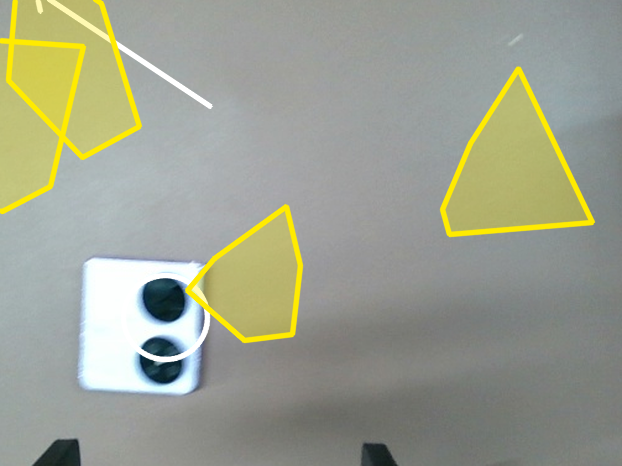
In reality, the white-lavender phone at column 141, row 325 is 7.9 cm wide.
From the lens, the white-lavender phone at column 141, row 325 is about 31.1 cm away.
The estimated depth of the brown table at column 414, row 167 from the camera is 32.3 cm.
